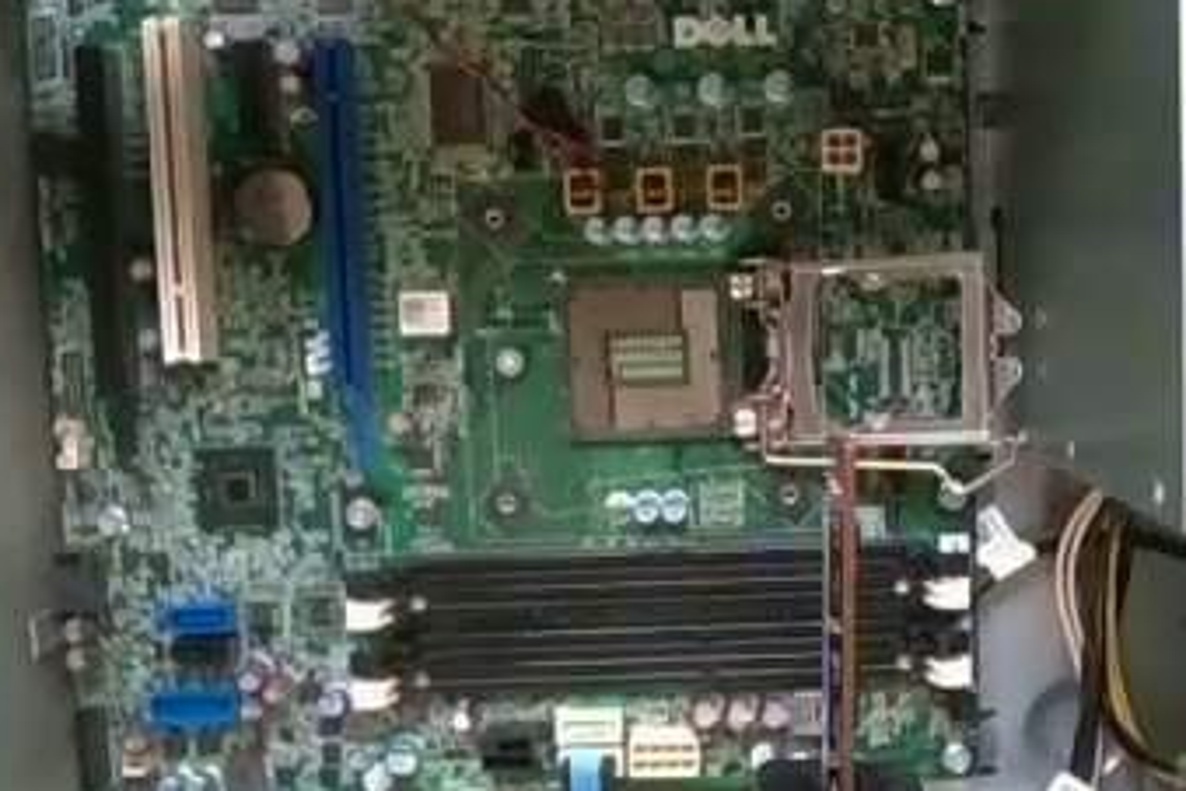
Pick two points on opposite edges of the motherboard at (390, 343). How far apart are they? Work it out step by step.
Physical size: about 24.7 cm
Opposite edges: (50, 353), (994, 328)
Apparent size = sqrt((994 - 50)^2 + (353 - 328)^2) = 944 px
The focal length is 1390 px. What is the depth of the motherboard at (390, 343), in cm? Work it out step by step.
Distance from the camera = focal length * physical size / apparent size = 1390 * 24.7 / 944 = 36.4 cm
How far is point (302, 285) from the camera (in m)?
0.364
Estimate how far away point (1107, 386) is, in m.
0.271
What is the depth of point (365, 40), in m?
0.358
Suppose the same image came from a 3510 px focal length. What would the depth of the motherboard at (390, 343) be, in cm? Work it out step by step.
Distance from the camera = focal length * physical size / apparent size = 3510 * 24.7 / 944 = 91.8 cm
